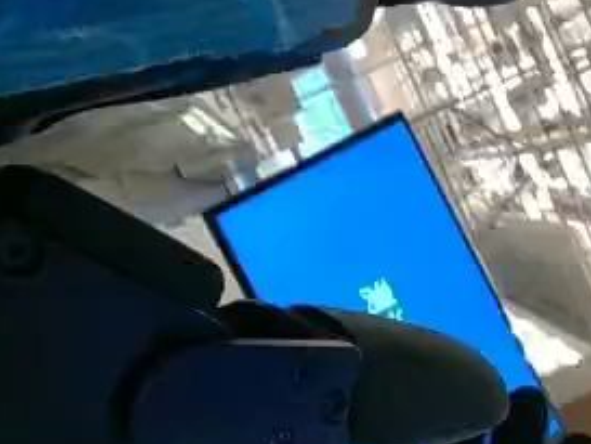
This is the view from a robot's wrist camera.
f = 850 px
**how far away is the spot at pixel (423, 310) from the camera in this shot
Give it in m.**
1.31

**Which sits further from the lens, the spot at pixel (533, 189) or the spot at pixel (273, 215)?**
spot at pixel (533, 189)

**Estimate how far from the lens the spot at pixel (516, 226) is. Give it in m.**
5.79

**Is the spot at pixel (559, 315) nearer the camera than the spot at pixel (282, 176), or is it the reverse?**
spot at pixel (282, 176)

**Distance of the spot at pixel (379, 167) from the lens in m?**
1.32

